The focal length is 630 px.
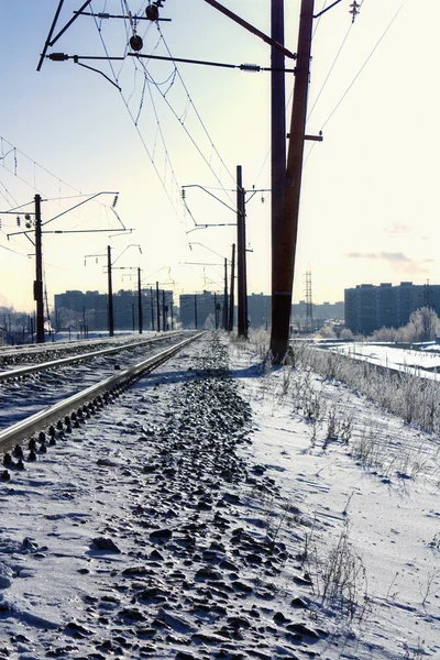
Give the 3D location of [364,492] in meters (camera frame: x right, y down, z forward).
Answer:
(1.23, 1.38, 5.39)

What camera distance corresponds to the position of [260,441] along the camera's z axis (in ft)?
22.0

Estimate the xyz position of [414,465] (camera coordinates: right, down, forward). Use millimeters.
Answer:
(2032, 1421, 6621)

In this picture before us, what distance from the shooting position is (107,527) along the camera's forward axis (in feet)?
11.5

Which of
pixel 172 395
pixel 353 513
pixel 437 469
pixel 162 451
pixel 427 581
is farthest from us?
pixel 172 395

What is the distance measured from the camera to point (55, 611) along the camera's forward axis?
2.55 meters

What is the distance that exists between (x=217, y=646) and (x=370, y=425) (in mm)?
6943

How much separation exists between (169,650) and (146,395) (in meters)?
7.38

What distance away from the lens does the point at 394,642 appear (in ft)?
9.09

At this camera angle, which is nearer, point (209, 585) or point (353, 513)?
point (209, 585)

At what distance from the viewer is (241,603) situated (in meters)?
2.85

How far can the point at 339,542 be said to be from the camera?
3621mm

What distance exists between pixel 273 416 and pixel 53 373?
17.3 ft

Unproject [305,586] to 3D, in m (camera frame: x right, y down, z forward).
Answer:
(0.43, 1.28, 3.16)

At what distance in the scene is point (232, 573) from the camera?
310 cm

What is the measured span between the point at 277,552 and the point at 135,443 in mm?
2643

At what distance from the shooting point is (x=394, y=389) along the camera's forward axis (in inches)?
481

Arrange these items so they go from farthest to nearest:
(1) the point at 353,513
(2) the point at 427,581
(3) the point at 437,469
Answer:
1. (3) the point at 437,469
2. (1) the point at 353,513
3. (2) the point at 427,581

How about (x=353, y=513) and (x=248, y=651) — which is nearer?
(x=248, y=651)

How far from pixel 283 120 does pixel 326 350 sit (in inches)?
340

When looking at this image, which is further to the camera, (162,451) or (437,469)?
(437,469)

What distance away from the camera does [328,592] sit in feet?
10.3

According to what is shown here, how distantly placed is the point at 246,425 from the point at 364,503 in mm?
2642
